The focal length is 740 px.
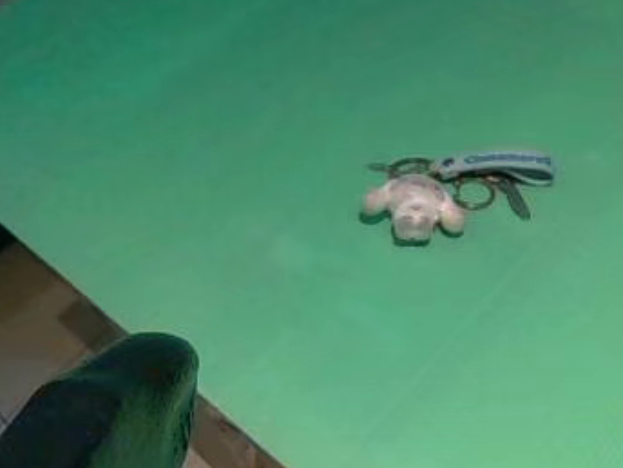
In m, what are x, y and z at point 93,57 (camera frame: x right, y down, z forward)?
(-0.138, -0.111, 0.498)

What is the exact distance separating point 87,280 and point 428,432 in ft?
0.60

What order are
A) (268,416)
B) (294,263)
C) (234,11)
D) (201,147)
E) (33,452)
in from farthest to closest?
(234,11), (201,147), (294,263), (268,416), (33,452)

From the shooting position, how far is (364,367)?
31.9cm

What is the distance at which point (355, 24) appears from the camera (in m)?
0.49

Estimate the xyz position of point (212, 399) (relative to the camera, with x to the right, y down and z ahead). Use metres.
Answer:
(-0.042, 0.072, 0.316)

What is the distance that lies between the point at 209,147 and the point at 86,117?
3.34 inches

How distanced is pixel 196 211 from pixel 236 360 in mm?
96

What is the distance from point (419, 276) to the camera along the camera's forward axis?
347 mm

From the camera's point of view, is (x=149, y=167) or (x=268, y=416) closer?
(x=268, y=416)

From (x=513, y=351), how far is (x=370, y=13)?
269 mm

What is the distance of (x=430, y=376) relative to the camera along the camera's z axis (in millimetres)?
312

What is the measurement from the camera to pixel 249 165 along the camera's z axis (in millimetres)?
410

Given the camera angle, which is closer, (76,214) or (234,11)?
(76,214)

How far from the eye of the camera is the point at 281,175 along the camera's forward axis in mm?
403

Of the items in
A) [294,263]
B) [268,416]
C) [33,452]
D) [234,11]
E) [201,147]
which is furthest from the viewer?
[234,11]

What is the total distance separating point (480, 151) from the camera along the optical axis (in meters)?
0.39

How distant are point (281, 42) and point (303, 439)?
27.8 centimetres

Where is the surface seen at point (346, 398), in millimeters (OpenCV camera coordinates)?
(15, 70, 309)

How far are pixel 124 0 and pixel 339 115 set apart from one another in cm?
20.3

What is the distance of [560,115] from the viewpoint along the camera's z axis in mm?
410

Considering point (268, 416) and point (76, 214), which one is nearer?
point (268, 416)

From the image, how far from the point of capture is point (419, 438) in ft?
0.96
